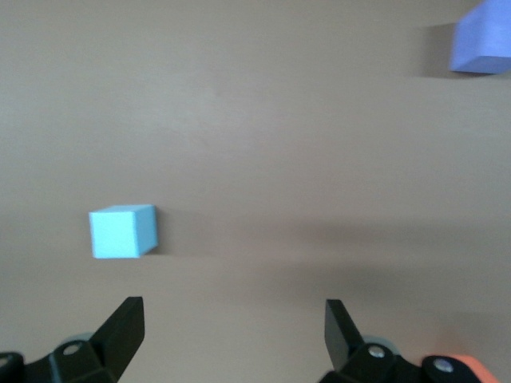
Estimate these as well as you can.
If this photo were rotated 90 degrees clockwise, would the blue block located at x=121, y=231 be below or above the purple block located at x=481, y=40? Above
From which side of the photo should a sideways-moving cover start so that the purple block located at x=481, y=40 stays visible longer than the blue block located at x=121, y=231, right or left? Left
